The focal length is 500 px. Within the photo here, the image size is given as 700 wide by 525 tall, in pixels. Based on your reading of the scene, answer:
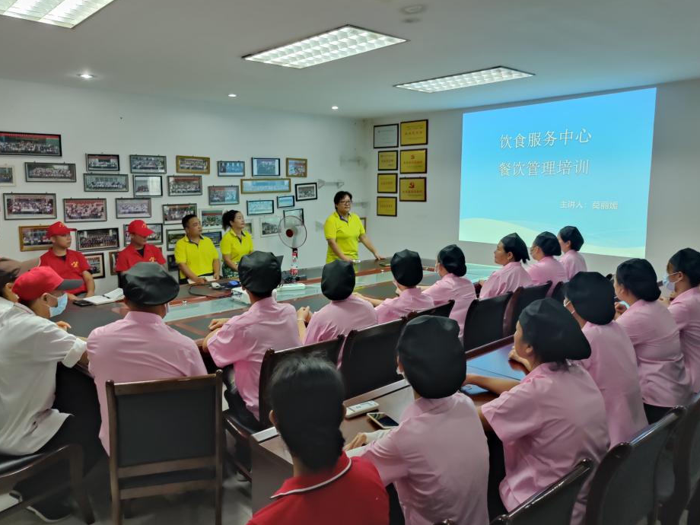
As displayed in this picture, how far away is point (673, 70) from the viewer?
460 centimetres

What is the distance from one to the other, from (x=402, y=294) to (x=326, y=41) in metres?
1.94

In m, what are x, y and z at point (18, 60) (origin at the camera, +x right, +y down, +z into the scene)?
(-2.72, -1.66, 4.01)

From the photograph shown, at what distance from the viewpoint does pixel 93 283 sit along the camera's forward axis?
4.68m

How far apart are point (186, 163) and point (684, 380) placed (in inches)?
214

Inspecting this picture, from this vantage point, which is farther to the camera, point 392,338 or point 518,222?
point 518,222

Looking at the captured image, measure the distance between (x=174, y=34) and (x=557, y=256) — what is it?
3.70m

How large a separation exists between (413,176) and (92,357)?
6225mm

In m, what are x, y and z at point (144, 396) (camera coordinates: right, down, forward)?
(-0.78, 0.50, 1.88)

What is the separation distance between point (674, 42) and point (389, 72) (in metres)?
2.21

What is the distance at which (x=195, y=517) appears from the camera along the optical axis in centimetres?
242

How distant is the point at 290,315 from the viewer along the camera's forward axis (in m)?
2.57

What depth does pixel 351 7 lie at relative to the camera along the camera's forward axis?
288 cm

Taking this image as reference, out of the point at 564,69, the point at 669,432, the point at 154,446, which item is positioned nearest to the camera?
the point at 669,432

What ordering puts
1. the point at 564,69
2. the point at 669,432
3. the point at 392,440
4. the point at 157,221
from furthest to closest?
1. the point at 157,221
2. the point at 564,69
3. the point at 669,432
4. the point at 392,440

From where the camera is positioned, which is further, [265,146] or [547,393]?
[265,146]

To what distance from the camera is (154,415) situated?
1.93 m

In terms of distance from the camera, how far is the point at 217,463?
2089mm

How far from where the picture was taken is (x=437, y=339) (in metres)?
1.46

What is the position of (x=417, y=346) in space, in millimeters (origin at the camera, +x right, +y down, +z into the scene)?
(192, 240, 1446)

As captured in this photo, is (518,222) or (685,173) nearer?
(685,173)

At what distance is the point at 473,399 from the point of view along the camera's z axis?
2.03m

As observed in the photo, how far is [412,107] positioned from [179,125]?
3.07 m
